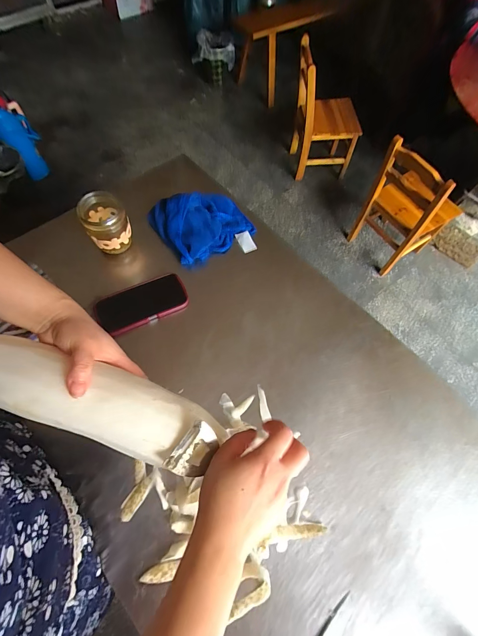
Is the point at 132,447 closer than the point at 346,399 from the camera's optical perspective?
Yes

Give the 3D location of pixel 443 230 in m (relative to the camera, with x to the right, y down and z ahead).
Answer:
(1.220, -0.522, 1.795)

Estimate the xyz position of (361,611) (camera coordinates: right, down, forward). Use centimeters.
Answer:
(16.7, 40.2, 41.1)

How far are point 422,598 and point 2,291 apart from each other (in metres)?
0.66

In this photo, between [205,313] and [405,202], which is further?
[405,202]

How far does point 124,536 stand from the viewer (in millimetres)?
445

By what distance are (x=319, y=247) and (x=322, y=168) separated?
82.9cm

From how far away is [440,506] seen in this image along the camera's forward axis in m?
0.47

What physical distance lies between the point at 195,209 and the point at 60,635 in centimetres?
66.0

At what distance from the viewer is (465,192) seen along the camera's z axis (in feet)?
5.97

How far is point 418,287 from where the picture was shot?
1.68m

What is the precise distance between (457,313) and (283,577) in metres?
1.69

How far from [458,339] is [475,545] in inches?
53.28

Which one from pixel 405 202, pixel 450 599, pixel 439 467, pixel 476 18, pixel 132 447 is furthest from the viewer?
pixel 476 18

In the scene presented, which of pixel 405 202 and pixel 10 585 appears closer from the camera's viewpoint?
pixel 10 585

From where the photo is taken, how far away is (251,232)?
68.4 centimetres

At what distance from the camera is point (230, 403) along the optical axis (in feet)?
1.68

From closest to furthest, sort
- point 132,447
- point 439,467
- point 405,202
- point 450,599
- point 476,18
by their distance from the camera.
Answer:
point 132,447
point 450,599
point 439,467
point 405,202
point 476,18

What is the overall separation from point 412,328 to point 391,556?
132.6 cm

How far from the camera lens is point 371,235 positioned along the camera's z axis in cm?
184.5

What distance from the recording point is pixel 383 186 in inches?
57.81

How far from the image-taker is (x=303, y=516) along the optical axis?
0.45 meters

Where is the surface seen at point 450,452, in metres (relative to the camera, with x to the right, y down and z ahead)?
(0.353, 0.226, 0.504)
